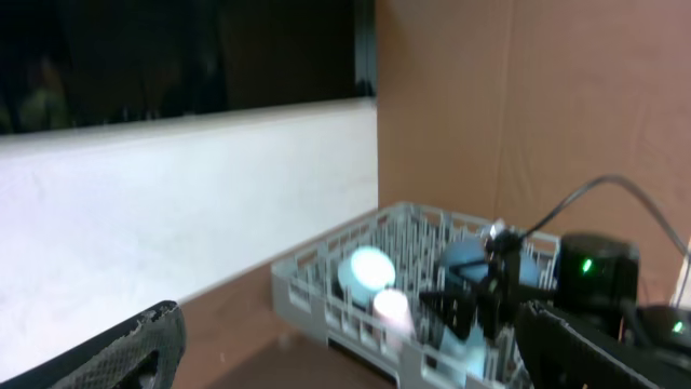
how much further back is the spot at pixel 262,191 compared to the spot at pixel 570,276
approx. 0.526 m
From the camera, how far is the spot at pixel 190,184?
approx. 0.738 m
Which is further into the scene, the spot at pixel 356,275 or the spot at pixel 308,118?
the spot at pixel 308,118
